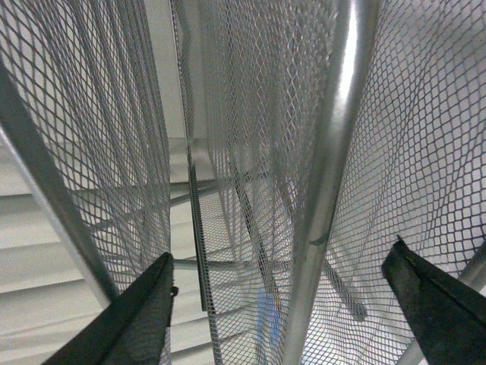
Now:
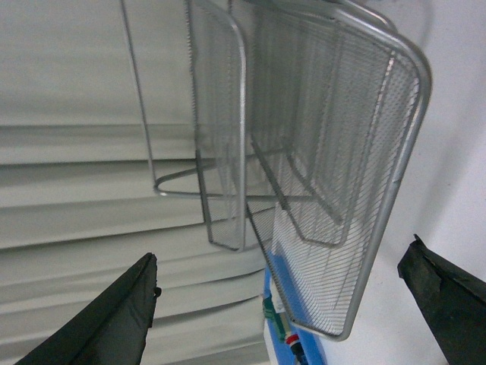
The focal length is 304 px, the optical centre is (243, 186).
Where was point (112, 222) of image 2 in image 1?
[51, 268]
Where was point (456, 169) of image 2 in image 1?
out of view
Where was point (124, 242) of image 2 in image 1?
[73, 289]
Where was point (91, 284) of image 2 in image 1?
[37, 338]
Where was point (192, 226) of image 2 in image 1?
hidden
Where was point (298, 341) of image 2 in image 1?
out of view
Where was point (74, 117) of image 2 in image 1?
out of view
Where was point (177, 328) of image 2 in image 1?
out of view
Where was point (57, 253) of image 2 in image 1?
out of view
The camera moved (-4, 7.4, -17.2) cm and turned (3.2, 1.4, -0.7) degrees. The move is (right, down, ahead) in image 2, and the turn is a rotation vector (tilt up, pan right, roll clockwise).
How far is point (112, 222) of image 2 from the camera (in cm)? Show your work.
Same point in image 1: (51, 268)
Lens distortion: small
With the camera's turn undone = (51, 268) rotated by (-3.2, -1.4, 0.7) degrees = (36, 286)
Disparity in x = 36 - 112 = -76 px
Pixels from centre = 36 - 243 = -207 px
Depth = (focal length * move right - pixels from centre * move ahead) / disparity = (304 * (-4) - (-207) * (-17.2)) / (-76) = (-1216 - 3560.4) / (-76) = -4776.4 / (-76) = 62.8 cm
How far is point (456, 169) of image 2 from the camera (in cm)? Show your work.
Same point in image 1: out of view, so can't triangulate
Estimated depth: about 24.0 cm
